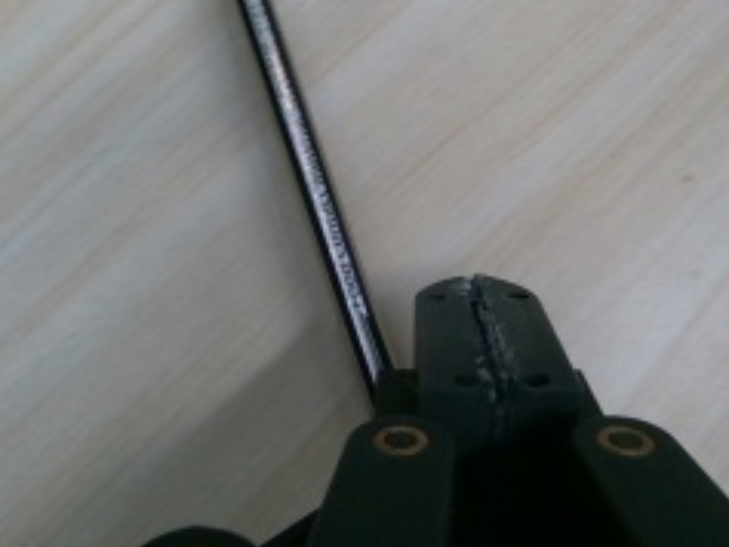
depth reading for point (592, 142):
5.1 in
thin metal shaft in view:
Y
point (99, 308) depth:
4.5 in
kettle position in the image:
no kettle visible
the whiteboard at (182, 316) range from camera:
not found
